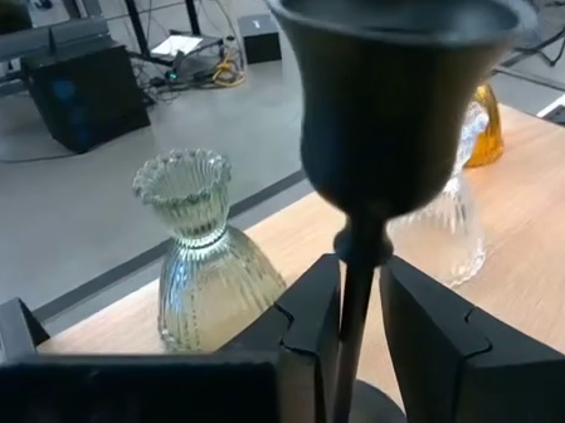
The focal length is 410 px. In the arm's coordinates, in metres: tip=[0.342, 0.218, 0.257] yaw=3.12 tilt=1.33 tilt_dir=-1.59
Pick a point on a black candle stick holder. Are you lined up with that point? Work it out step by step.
Black candle stick holder: pixel (397, 83)
Spot straight below the gripper: (361, 271)
Error right in the image ~ 0.000 m
Error up in the image ~ -0.023 m (measured in the arm's xy plane; from this camera angle, the point appears above the landing spot)
Image right, in the arm's axes = (cos(yaw), sin(yaw)) = (cos(3.12), sin(3.12)) = (-1.000, 0.022)
Image up, in the arm's axes = (-sin(yaw), cos(yaw)) = (-0.022, -1.000)
Move = error right * image right + error up * image up = 0.000 * (-1.000, 0.022) + (-0.023) * (-0.022, -1.000) = (0.001, 0.023) m
New position = tip + move = (0.342, 0.218) + (0.001, 0.023) = (0.343, 0.241) m
Distance to move = sqrt(0.001**2 + 0.023**2) = 0.023 m
Lined up (within 0.02 m)? 0.023 >= 0.02, so no
